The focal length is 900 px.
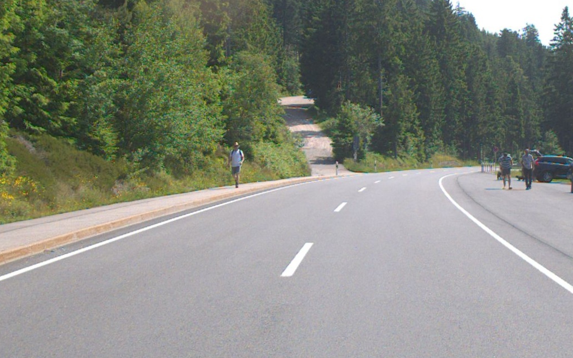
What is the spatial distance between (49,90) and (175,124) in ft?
16.2

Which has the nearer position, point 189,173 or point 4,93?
point 4,93

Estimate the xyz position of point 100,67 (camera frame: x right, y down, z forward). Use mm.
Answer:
(-6447, -3718, 31758)

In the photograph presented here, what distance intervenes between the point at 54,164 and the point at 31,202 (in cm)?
376

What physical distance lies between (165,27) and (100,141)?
10261mm

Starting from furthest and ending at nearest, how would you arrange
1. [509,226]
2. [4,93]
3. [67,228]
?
[4,93]
[509,226]
[67,228]

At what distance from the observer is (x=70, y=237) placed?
49.4ft

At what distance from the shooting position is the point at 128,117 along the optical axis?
33953 millimetres

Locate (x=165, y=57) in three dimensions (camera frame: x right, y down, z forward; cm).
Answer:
(-462, -446, 3489)

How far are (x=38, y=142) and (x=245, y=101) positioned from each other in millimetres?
25538

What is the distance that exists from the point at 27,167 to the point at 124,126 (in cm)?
911

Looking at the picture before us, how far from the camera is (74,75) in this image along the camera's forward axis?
1226 inches

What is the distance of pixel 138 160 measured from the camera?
1246 inches

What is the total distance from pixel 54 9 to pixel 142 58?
434 cm

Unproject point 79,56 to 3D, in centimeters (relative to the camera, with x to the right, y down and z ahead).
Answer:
(-719, -409, 3190)

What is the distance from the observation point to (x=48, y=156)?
2780 centimetres

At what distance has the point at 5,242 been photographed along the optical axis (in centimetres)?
1409

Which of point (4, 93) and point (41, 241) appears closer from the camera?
point (41, 241)

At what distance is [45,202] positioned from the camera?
24.3 m

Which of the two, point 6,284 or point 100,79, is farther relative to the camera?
point 100,79

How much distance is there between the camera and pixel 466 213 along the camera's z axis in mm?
22613

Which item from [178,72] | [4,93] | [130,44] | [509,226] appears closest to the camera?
[509,226]

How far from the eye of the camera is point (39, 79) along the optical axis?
2985 centimetres
